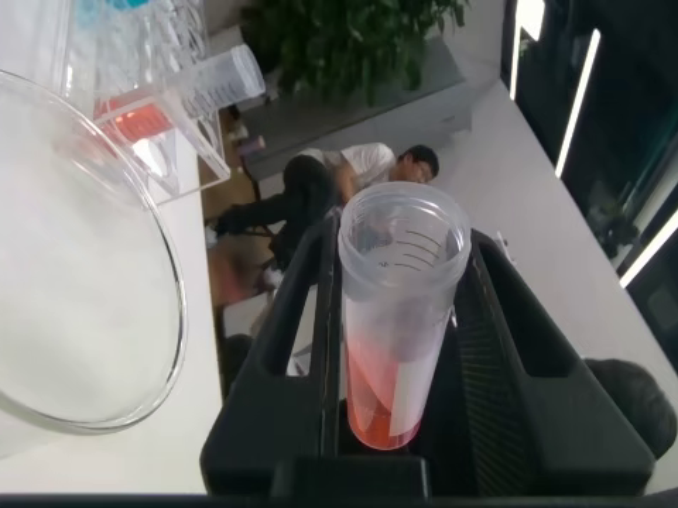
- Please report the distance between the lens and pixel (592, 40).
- Depth: 390 centimeters.
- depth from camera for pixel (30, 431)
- I'd estimate 19 centimeters.
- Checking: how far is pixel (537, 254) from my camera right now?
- Approximately 284 centimeters.
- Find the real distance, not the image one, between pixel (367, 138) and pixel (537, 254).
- Straight line: 143 centimeters.
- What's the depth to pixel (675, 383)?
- Estimated at 241 centimeters.
